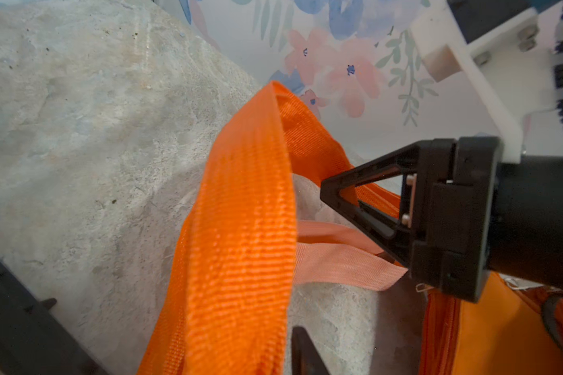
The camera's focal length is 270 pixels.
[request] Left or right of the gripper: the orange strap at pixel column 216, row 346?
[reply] Left
